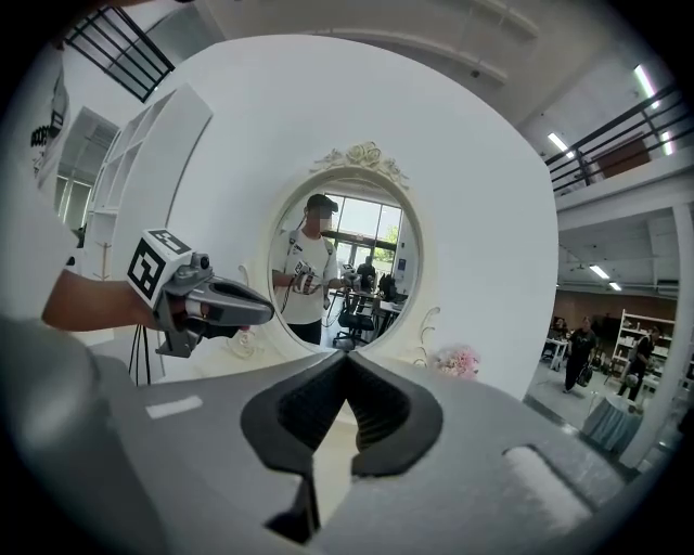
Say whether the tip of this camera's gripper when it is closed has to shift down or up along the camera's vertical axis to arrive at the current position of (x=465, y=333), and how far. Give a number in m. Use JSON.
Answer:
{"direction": "down", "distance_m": 0.134}

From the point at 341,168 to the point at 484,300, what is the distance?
2.025 feet

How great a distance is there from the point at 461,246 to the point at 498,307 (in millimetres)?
267

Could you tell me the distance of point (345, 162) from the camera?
1.410 ft

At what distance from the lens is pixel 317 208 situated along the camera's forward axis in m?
0.486

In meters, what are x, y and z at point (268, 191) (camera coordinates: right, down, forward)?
(-0.248, -0.263, 0.452)

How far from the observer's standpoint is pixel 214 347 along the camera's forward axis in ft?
1.520

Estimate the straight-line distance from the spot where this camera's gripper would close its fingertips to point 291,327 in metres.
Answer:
0.427

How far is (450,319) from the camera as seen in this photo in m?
0.441

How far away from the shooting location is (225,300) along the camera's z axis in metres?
0.163

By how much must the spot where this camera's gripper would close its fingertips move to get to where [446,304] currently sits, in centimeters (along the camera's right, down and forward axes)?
(29.9, 3.3, 33.3)

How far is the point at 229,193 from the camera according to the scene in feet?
1.516

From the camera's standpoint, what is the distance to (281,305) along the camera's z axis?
48.4 cm

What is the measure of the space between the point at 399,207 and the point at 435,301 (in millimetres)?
306

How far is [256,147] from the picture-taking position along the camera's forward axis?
455mm

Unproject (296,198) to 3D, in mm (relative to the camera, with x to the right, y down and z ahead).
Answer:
(-158, -236, 468)

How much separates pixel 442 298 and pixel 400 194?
33.1 centimetres

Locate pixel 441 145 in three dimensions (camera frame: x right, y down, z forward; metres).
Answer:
(0.326, -0.448, 0.433)

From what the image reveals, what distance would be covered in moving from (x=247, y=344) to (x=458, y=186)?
0.839 m

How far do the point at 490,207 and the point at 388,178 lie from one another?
1.257 feet

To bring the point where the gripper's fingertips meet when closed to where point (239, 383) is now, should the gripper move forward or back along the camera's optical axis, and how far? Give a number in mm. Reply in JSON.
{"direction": "back", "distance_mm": 55}

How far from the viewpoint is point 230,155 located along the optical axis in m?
0.464
